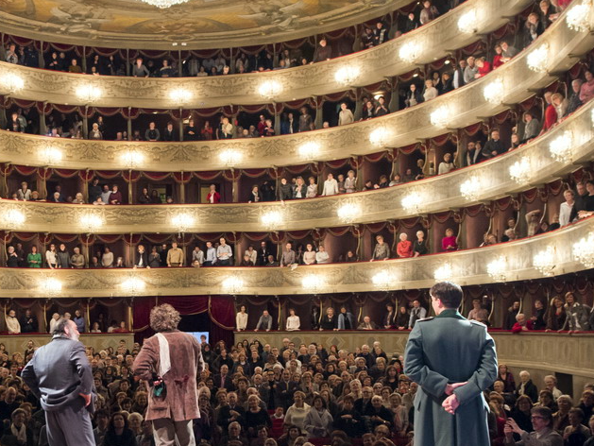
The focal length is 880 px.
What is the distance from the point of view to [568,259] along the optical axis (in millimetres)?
14648

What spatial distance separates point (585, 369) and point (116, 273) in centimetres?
1170

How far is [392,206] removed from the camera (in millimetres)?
20487

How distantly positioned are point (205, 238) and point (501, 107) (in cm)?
832

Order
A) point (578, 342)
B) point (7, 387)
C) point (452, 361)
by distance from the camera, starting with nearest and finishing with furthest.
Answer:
point (452, 361), point (7, 387), point (578, 342)

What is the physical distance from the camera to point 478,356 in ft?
19.5

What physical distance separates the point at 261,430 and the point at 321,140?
11535 millimetres

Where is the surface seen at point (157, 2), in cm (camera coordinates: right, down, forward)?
(-251, -391, 1581)

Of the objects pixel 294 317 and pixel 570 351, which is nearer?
pixel 570 351

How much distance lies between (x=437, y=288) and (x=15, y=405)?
7.13 metres

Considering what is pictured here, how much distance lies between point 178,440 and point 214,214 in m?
14.7

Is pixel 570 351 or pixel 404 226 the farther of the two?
pixel 404 226

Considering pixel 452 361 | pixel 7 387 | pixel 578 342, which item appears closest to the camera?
pixel 452 361

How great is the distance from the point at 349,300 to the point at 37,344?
25.0ft

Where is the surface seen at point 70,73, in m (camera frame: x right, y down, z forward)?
(-5.65, -3.73, 21.74)

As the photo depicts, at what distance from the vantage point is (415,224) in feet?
67.8

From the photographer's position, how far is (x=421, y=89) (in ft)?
66.4

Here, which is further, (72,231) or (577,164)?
(72,231)

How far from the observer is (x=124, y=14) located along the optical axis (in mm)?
21357

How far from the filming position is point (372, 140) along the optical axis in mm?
20843

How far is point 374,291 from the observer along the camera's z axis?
21.5 meters

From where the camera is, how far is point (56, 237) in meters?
21.6

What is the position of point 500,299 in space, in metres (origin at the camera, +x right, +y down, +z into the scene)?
(3.92, 1.52, 18.04)
